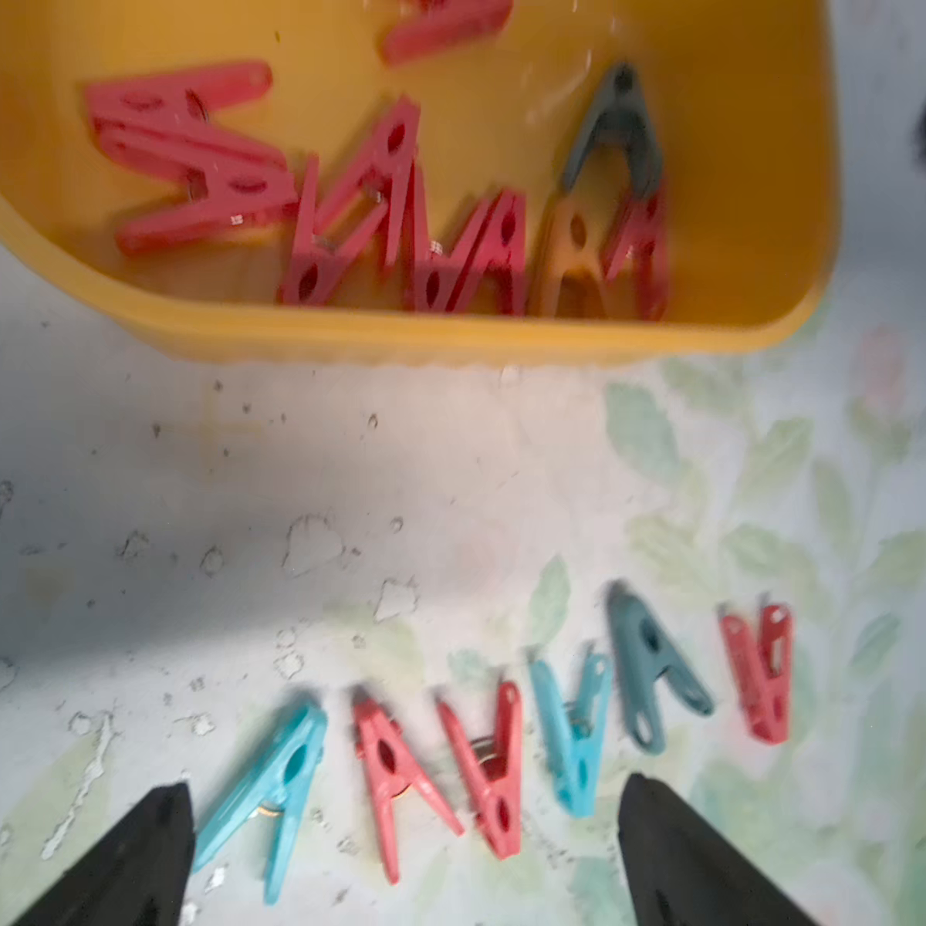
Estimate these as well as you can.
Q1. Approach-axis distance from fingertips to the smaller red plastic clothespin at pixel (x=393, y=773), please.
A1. 53 millimetres

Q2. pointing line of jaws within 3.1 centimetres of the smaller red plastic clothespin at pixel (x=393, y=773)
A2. No

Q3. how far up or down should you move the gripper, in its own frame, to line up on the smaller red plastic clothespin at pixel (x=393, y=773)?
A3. Down: 69 millimetres

